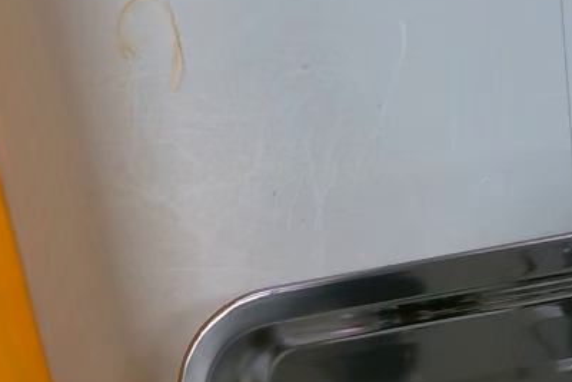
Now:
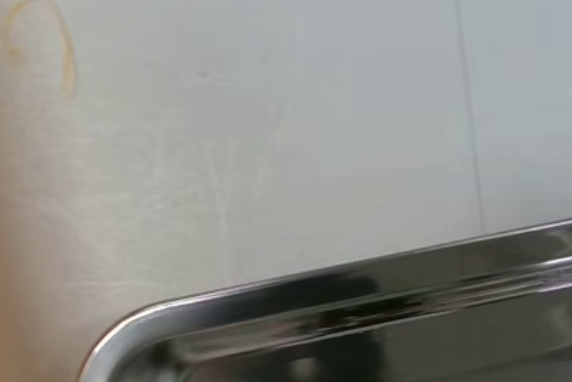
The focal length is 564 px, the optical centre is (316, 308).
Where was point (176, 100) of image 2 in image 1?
[278, 92]
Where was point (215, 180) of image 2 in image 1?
[313, 171]
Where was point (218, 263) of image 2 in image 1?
[313, 252]
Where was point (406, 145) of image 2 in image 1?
[504, 137]
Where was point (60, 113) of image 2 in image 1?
[167, 105]
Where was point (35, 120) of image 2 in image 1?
[142, 112]
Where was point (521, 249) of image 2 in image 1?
out of view
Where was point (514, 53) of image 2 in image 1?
out of view
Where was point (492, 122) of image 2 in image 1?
out of view
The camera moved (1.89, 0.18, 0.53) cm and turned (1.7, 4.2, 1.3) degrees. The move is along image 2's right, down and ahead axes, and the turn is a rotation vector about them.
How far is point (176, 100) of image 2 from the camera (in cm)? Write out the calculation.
In image 1: (278, 92)
Lens distortion: small
With the camera's turn undone = (278, 92) rotated by (-1.7, -4.2, -1.3) degrees = (232, 111)
Shift in x = 232 - 176 = 56 px
Pixels from centre = 232 - 316 = -84 px
Depth = (focal length × move right - pixels from centre × move ahead) / shift = (564 × 1.89 - (-84) × 0.53) / 56 = (1065.96 - (-44.52)) / 56 = 1110.48 / 56 = 19.8 cm
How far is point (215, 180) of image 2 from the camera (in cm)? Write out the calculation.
In image 1: (313, 171)
Lens distortion: small
With the camera's turn undone = (313, 171) rotated by (-1.7, -4.2, -1.3) degrees = (269, 189)
Shift in x = 269 - 215 = 54 px
Pixels from centre = 269 - 316 = -47 px
Depth = (focal length × move right - pixels from centre × move ahead) / shift = (564 × 1.89 - (-47) × 0.53) / 54 = (1065.96 - (-24.91)) / 54 = 1090.87 / 54 = 20.2 cm
